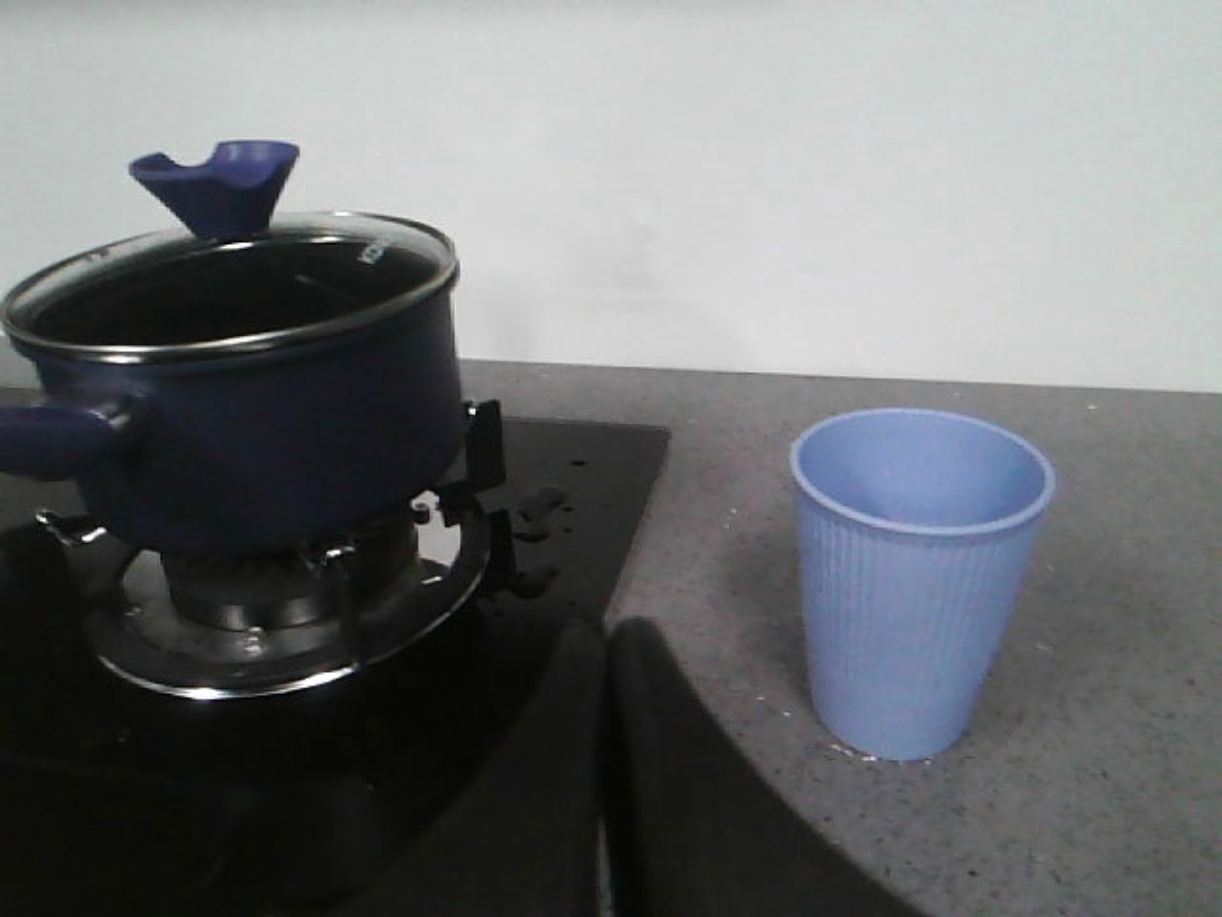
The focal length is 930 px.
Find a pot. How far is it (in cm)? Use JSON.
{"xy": [270, 440], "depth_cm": 32.5}
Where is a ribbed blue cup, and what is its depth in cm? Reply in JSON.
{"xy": [917, 575], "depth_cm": 27.6}
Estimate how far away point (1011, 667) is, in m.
0.37
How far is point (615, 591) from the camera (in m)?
0.42
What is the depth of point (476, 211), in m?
0.61
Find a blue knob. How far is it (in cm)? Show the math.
Pixel: (216, 186)
Endpoints: (213, 148), (213, 241)
Span in the image = 241 - 148 = 93 px
True span ≈ 3.5 cm
Distance = focal length * true span / span in the image = 930 * 3.5 / 93 = 35.0 cm
